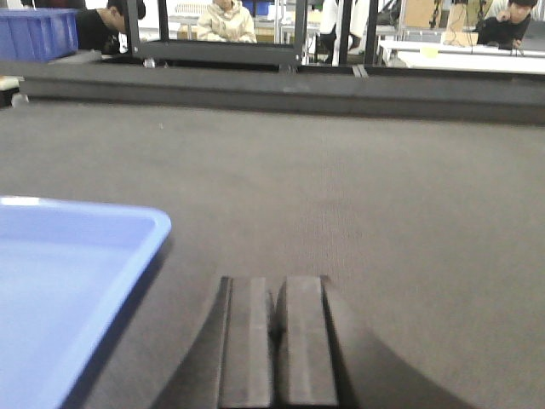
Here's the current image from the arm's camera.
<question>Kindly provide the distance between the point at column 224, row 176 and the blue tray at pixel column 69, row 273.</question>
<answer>275 mm</answer>
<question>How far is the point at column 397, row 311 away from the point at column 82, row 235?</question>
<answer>316 mm</answer>
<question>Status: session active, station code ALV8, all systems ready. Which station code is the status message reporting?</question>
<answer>ALV8</answer>
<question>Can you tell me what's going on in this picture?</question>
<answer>A robot gripper points out over a dark grey surface with a light blue tray at the left, while several people are in a busy workspace in the background.</answer>
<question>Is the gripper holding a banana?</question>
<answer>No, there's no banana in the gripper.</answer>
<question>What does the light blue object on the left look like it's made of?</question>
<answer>Smooth plastic</answer>
